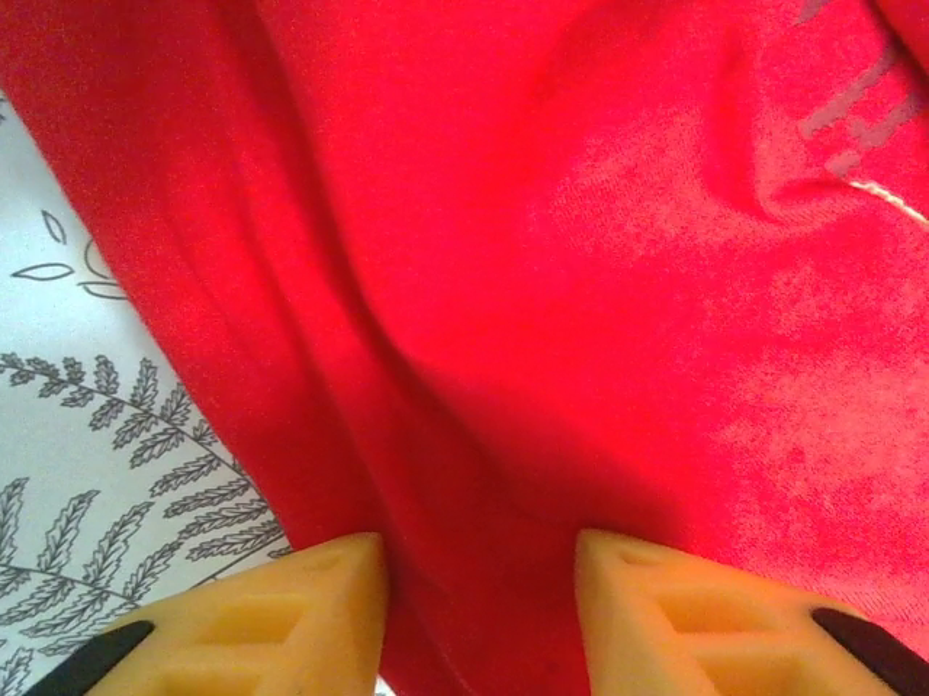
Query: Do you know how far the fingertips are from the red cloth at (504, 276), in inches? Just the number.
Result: 1.8
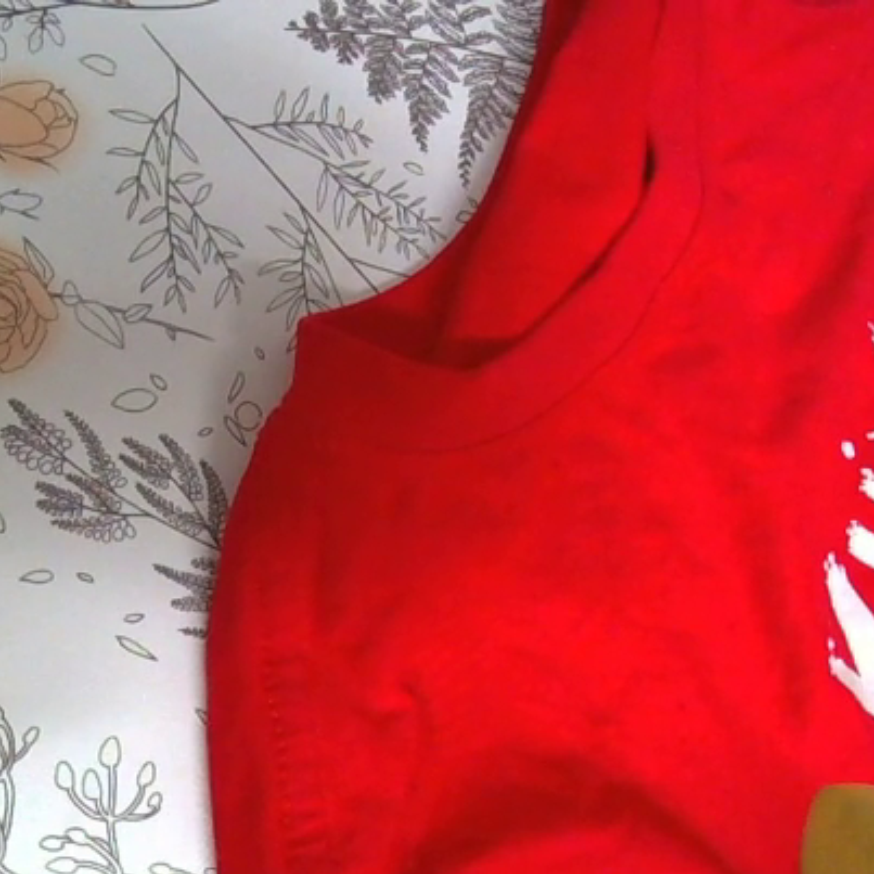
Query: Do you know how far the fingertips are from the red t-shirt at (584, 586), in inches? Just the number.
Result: 4.8
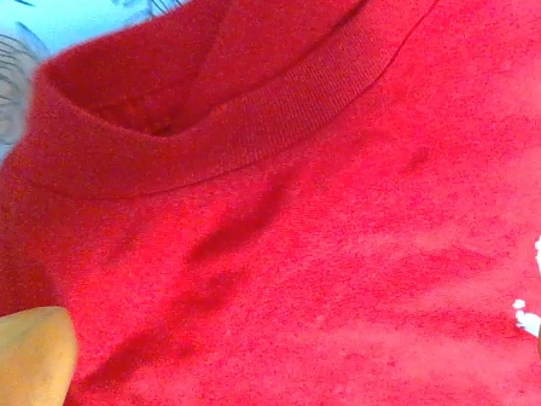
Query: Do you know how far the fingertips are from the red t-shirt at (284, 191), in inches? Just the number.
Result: 1.6
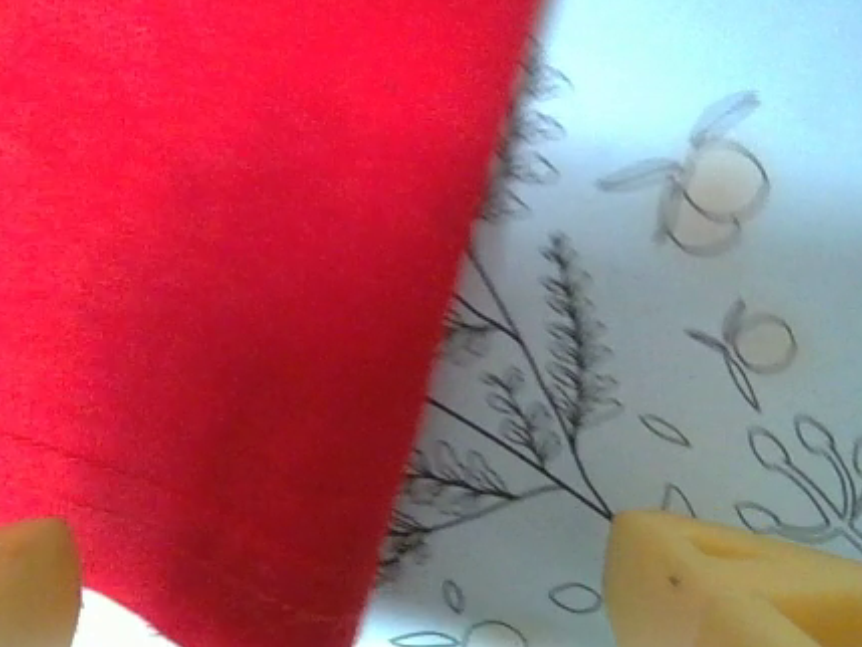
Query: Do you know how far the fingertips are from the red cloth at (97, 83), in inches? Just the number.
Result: 2.7
